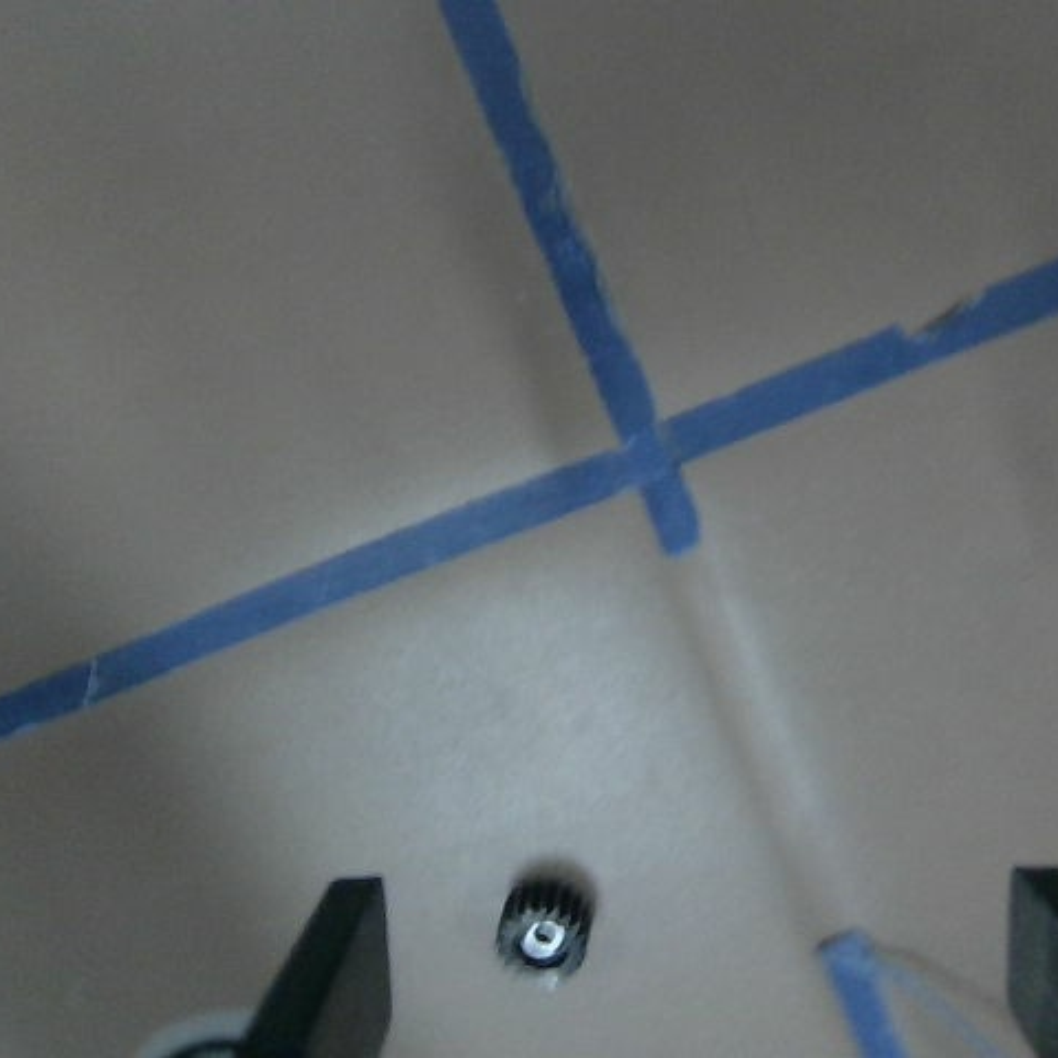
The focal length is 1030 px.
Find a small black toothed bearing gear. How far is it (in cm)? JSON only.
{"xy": [545, 926], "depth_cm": 24.3}
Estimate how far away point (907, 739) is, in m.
0.23
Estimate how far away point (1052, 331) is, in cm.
19.9
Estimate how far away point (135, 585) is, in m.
0.23
